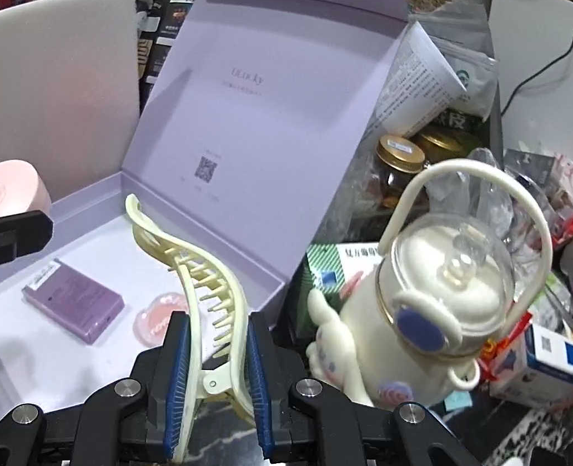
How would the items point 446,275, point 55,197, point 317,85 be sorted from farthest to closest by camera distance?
point 55,197
point 317,85
point 446,275

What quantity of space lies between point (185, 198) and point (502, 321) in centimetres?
26.8

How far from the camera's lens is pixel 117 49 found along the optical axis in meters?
0.256

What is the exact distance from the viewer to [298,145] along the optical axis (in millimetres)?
255

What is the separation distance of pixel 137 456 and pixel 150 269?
0.902 feet

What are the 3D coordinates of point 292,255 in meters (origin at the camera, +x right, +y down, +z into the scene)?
(0.005, 0.017, 0.259)

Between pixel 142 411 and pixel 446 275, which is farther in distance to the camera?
pixel 446 275

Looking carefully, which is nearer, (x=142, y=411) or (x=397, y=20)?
(x=142, y=411)

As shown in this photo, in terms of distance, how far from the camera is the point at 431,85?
1.099 feet

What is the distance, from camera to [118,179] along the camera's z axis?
33.8 cm

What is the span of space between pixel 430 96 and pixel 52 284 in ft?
1.423

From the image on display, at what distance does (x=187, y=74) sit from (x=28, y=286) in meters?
0.256

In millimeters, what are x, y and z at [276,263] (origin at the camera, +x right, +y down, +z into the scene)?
(-7, 24, 265)

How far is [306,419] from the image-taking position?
0.071m

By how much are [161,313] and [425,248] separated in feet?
0.691

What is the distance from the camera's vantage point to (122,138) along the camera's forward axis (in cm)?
32.3

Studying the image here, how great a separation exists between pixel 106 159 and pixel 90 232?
0.274 ft

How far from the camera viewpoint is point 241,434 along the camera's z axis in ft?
0.716

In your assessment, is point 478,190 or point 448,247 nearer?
point 448,247

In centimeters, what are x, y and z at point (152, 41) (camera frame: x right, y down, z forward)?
(-15.0, -23.0, 33.9)

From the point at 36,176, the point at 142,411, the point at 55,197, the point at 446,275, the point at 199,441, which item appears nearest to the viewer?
the point at 142,411

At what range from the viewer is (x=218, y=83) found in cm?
28.4

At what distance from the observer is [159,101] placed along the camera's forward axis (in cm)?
31.3
